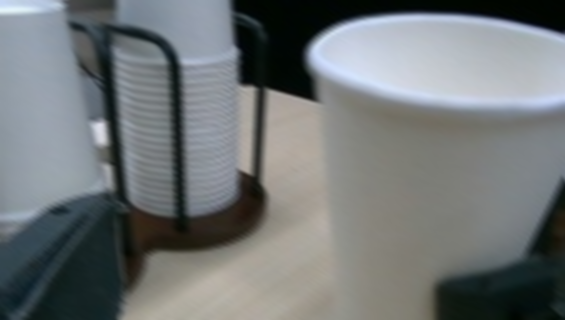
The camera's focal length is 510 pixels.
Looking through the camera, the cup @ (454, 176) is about 12.3 centimeters away.
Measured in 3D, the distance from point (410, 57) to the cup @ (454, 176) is 6.0 centimeters.
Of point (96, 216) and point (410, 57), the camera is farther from point (410, 57).
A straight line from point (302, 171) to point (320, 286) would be 14.7 centimeters long.
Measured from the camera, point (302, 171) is 41.3 centimeters away.
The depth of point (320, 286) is 27.9 centimeters.
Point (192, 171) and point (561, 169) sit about 21.8 centimeters from each other.
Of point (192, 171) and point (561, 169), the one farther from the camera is point (192, 171).
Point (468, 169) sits 12.1 centimeters from the camera.
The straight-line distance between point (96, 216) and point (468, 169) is 8.4 centimeters.
